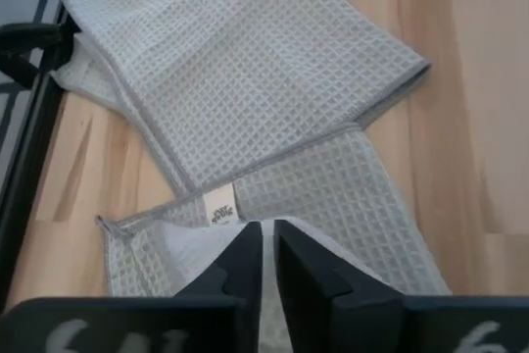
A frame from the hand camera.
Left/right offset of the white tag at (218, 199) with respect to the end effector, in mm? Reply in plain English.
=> I need to move sideways to line up with the white tag at (218, 199), and the move is 24 millimeters left.
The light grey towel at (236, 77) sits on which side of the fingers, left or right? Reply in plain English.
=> Relative to the end effector, the light grey towel at (236, 77) falls on the left.
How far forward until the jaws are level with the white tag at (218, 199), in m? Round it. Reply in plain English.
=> The forward offset of the white tag at (218, 199) from the gripper's fingertips along the approach axis is 0.13 meters.
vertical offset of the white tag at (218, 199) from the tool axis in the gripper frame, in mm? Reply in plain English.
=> The up/down offset of the white tag at (218, 199) from the tool axis, in the gripper's frame, is 41 millimeters down.
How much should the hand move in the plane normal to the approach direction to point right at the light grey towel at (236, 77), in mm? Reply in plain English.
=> The alignment correction needed for the light grey towel at (236, 77) in the gripper's own frame is 11 millimeters left and 45 millimeters up.
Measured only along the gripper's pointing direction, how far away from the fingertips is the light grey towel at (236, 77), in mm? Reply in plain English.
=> Moving straight along its axis, the tool tip reaches the level of the light grey towel at (236, 77) after 182 millimeters.
